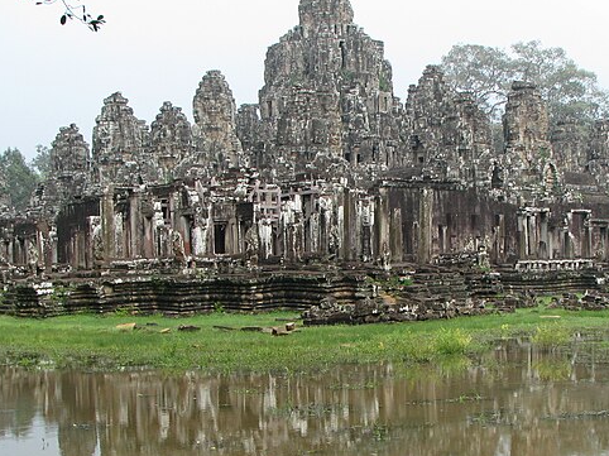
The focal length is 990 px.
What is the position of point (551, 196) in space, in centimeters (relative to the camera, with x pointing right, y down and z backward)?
(940, -121, -3720)

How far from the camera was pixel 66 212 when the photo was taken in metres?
43.0

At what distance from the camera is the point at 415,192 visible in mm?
31496

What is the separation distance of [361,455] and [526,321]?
1355 centimetres

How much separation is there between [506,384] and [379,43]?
155 ft

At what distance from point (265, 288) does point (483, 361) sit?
389 inches

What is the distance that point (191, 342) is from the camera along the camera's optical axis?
1764cm

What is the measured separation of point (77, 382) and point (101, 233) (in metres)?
16.1

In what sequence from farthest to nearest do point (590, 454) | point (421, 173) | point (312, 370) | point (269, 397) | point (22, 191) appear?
point (22, 191) > point (421, 173) > point (312, 370) > point (269, 397) > point (590, 454)

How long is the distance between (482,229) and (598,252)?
6.67 meters

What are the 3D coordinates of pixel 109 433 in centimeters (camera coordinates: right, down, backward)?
(-204, 216, -1035)

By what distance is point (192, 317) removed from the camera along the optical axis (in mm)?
23192

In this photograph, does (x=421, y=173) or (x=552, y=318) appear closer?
(x=552, y=318)

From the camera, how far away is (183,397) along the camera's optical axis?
40.2ft

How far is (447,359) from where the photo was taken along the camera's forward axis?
15.3 metres

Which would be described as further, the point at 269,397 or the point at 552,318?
the point at 552,318

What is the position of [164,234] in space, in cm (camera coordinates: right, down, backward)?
(-425, 20, -3036)

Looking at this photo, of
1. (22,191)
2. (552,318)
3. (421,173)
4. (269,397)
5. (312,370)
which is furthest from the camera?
(22,191)

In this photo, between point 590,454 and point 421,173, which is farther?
point 421,173

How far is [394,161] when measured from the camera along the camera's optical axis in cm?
4890

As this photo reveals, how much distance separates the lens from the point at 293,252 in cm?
2814

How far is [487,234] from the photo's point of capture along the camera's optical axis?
3412 cm

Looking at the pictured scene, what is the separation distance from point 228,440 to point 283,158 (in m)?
27.2
